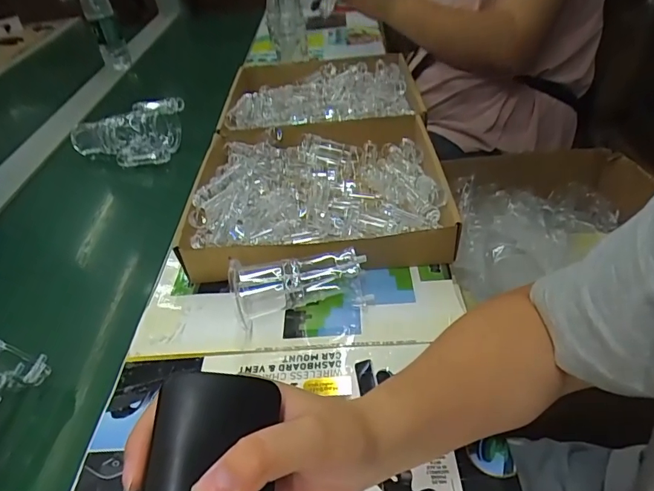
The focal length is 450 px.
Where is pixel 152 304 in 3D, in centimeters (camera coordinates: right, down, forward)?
(-18.7, 6.3, 48.8)

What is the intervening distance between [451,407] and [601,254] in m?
0.151

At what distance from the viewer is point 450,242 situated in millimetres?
482

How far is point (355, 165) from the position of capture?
2.141ft

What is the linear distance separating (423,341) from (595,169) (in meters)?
0.581

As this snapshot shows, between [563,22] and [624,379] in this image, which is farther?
[563,22]

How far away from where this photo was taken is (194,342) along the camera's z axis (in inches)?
17.89

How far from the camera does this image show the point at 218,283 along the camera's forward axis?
1.679 ft

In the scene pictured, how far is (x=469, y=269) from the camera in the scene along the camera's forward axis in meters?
0.761

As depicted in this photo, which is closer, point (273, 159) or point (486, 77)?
point (273, 159)

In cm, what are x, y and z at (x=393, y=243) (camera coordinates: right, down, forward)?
(7.0, -0.2, 47.9)

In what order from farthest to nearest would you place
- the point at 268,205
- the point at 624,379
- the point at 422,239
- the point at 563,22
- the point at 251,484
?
the point at 563,22 → the point at 268,205 → the point at 422,239 → the point at 624,379 → the point at 251,484

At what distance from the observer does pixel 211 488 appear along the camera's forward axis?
18.0 cm

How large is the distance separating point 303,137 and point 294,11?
0.473 metres

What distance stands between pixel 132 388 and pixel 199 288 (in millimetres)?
129

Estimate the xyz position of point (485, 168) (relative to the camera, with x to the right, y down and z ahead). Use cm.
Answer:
(28.2, -13.8, 81.1)

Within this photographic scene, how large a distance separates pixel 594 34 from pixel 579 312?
0.723m

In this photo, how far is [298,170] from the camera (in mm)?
652

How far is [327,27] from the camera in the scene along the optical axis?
1262 mm

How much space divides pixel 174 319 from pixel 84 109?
1.014 meters

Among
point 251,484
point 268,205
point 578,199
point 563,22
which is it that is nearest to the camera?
point 251,484

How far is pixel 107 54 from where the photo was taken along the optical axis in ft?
3.807

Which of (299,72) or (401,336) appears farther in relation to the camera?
(299,72)
